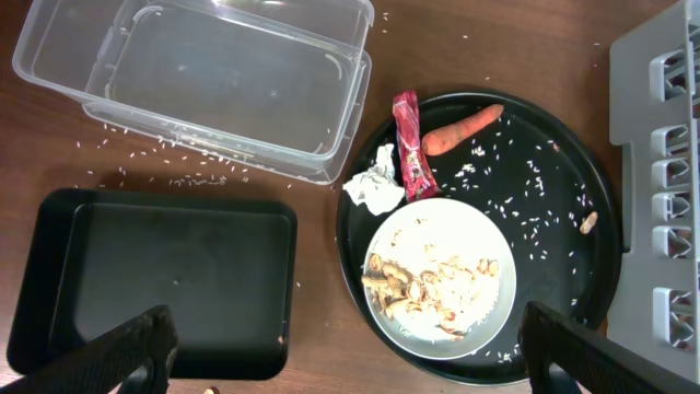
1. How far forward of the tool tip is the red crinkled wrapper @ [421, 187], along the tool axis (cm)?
32.9 cm.
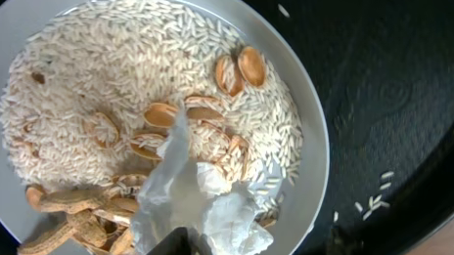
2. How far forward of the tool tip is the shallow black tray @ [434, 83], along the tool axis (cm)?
8.6 cm.
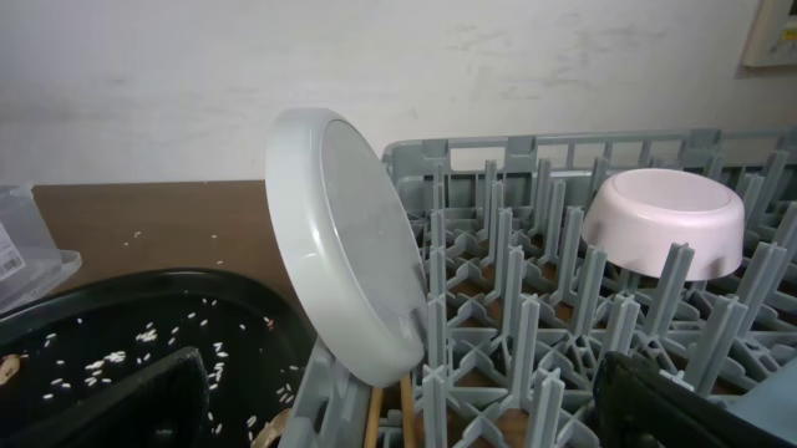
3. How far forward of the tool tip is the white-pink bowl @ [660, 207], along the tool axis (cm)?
20.8 cm.
